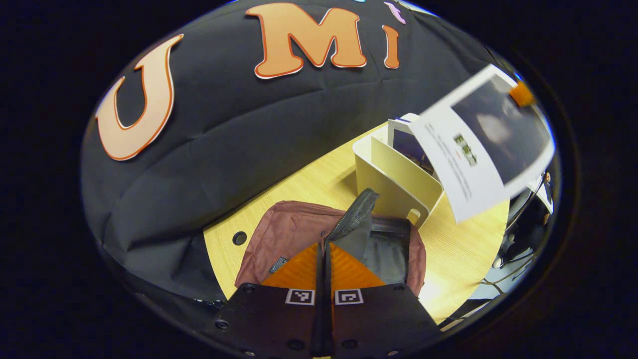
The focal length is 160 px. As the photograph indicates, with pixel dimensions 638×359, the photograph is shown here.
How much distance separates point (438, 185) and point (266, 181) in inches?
19.69

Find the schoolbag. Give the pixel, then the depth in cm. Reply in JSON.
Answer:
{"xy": [299, 234], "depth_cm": 33.6}

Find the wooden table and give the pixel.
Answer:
(463,249)

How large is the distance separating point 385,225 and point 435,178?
183 mm

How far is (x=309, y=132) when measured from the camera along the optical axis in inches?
18.97

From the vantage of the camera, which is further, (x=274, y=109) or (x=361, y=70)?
(x=361, y=70)

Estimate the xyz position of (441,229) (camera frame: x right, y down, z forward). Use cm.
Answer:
(34.1, 14.7, 32.5)

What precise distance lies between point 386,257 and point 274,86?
50.1 cm

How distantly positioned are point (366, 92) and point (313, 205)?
1.699 feet

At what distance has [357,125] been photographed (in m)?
0.62

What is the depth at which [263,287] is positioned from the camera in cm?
6.5

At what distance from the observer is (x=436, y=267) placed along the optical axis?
25.6 cm

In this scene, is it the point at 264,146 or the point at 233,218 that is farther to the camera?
the point at 233,218

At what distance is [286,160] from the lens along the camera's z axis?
50.1 centimetres

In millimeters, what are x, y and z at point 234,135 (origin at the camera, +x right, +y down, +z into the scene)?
(-196, -125, 318)

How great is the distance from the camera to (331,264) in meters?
0.10

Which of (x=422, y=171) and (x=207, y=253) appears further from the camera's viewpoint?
(x=207, y=253)

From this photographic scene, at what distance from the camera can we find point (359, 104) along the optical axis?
0.54m

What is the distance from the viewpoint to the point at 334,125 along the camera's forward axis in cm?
53.5
